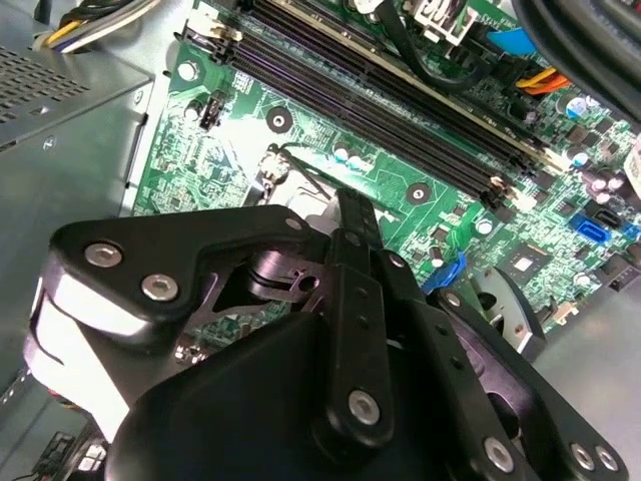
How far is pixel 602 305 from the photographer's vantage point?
21.9 cm

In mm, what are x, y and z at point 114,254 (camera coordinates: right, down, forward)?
(-38, 3, 73)

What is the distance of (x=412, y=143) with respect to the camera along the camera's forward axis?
0.18m

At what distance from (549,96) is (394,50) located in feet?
0.23

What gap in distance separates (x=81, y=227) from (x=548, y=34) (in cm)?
12.2

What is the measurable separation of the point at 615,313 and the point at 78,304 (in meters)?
0.26

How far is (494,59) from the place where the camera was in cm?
15.7

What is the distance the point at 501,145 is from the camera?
173mm

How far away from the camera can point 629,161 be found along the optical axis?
4.72 inches

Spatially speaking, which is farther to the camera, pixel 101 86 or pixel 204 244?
pixel 101 86

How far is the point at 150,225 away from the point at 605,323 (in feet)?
0.80

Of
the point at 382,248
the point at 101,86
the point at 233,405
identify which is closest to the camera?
the point at 233,405

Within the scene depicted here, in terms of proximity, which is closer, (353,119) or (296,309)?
(296,309)

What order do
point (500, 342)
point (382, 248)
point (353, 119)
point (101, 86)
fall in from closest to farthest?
point (500, 342)
point (382, 248)
point (101, 86)
point (353, 119)

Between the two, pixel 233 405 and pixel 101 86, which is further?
pixel 101 86

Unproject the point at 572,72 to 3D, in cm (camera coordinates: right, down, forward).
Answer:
(6.9, -4.5, 10.8)

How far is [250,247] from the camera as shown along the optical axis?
0.10m

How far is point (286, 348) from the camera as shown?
0.08 metres

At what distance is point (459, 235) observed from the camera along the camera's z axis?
0.21 m

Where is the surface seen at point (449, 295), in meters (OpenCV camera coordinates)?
(0.040, 0.018, 0.122)

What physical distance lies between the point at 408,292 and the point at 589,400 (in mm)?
191

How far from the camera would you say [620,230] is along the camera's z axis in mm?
191

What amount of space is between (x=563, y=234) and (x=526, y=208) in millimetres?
28
